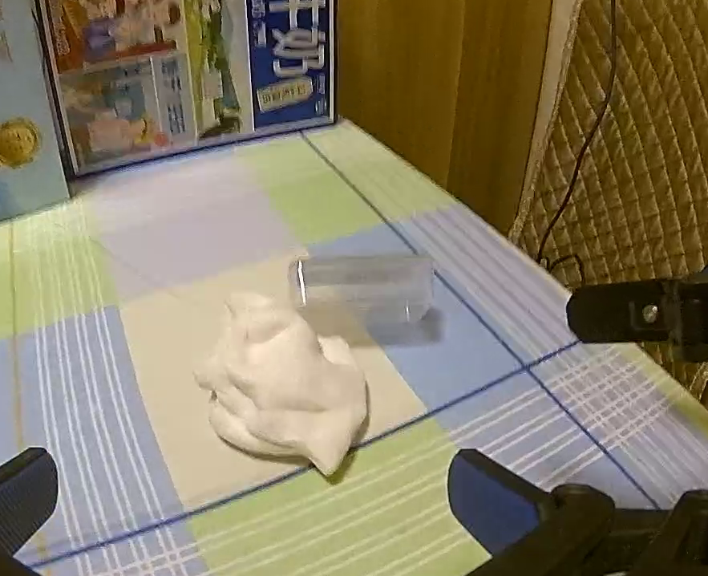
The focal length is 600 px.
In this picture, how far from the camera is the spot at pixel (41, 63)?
40.6 centimetres, roughly.
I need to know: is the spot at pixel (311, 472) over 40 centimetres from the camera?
No
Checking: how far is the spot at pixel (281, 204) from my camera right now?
49.6 centimetres.
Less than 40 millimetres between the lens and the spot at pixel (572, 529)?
No
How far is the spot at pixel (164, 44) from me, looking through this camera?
Depth: 48.3 centimetres.
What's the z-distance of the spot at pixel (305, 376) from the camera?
The depth is 29.8 centimetres.
